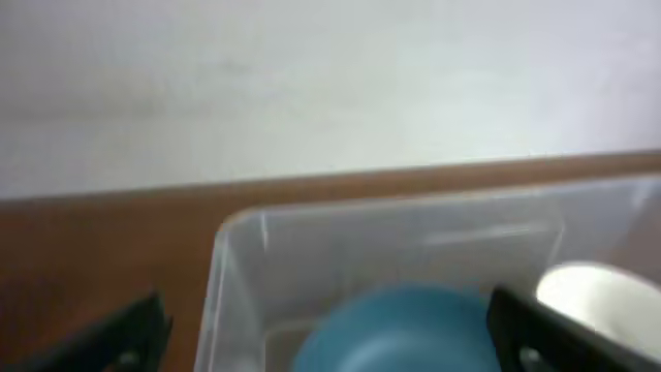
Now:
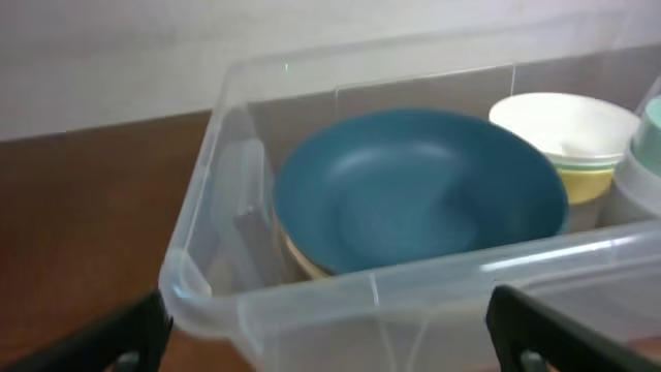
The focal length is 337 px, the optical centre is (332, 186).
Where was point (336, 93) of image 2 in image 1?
[350, 250]
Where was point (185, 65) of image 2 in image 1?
[174, 140]
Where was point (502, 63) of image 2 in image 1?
[545, 228]
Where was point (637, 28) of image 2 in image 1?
out of view
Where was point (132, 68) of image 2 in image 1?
[112, 138]
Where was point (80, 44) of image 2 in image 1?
[51, 110]
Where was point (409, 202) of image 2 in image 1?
out of view
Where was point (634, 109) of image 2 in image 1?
out of view
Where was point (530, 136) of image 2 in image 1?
hidden
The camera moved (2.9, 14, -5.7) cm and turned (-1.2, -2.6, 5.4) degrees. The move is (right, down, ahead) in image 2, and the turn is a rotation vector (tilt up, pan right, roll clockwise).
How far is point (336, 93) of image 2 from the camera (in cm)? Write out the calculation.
Match in image 1: (350, 250)
Lens distortion: small
Corrected for the turn = (350, 250) rotated by (1.2, 2.6, -5.4) degrees = (371, 240)
Parallax in y = 240 - 93 = 147 px
Pixels from centre = 240 - 186 = 54 px
Depth = (focal length * move down - pixels from centre * move ahead) / parallax = (337 * 14 - 54 * (-5.7)) / 147 = (4718 - (-307.8)) / 147 = 5025.8 / 147 = 34.2 cm
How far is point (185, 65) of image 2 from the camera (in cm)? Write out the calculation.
Match in image 1: (174, 140)
Lens distortion: small
Corrected for the turn = (174, 140) rotated by (1.2, 2.6, -5.4) degrees = (188, 148)
Parallax in y = 148 - 65 = 83 px
Pixels from centre = 148 - 186 = -38 px
Depth = (focal length * move down - pixels from centre * move ahead) / parallax = (337 * 14 - (-38) * (-5.7)) / 83 = (4718 - 216.6) / 83 = 4501.4 / 83 = 54.2 cm
